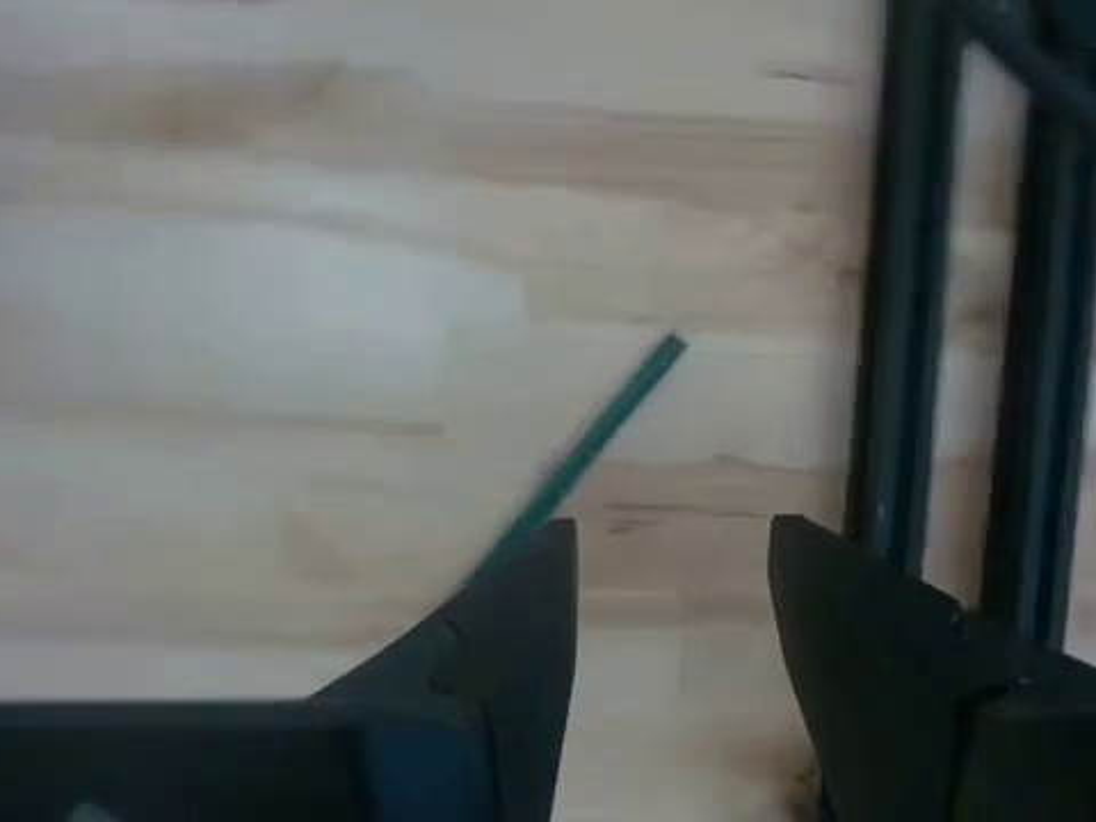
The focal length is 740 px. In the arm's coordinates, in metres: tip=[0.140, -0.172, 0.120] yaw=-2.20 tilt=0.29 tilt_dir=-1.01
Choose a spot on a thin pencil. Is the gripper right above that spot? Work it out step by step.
Thin pencil: pixel (603, 432)
Spot straight below the gripper: (589, 434)
Offset right in the picture ≈ 0.004 m
Offset up in the picture ≈ 0.001 m
Picture right, in the arm's axes = (cos(yaw), sin(yaw)) = (cos(-2.20), sin(-2.20)) = (-0.589, -0.808)
Picture up, in the arm's axes = (-sin(yaw), cos(yaw)) = (0.808, -0.589)
Move = offset right · picture right + offset up · picture up = 0.004 · (-0.589, -0.808) + 0.001 · (0.808, -0.589) = (-0.002, -0.004) m
New position = tip + move = (0.140, -0.172) + (-0.002, -0.004) = (0.138, -0.176) m
Length of the move = √((-0.002)² + (-0.004)²) = 0.004 m
Lined up (within 0.02 m)? 0.004 < 0.02, so yes
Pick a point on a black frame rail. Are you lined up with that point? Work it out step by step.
Black frame rail: pixel (912, 297)
Spot straight below the gripper: (589, 434)
Offset right in the picture ≈ 0.107 m
Offset up in the picture ≈ 0.045 m
Picture right, in the arm's axes = (cos(yaw), sin(yaw)) = (cos(-2.20), sin(-2.20)) = (-0.589, -0.808)
Picture up, in the arm's axes = (-sin(yaw), cos(yaw)) = (0.808, -0.589)
Move = offset right · picture right + offset up · picture up = 0.107 · (-0.589, -0.808) + 0.045 · (0.808, -0.589) = (-0.027, -0.113) m
New position = tip + move = (0.140, -0.172) + (-0.027, -0.113) = (0.113, -0.285) m
Length of the move = √((-0.027)² + (-0.113)²) = 0.116 m
Lined up (within 0.02 m)? 0.116 ≥ 0.02, so no
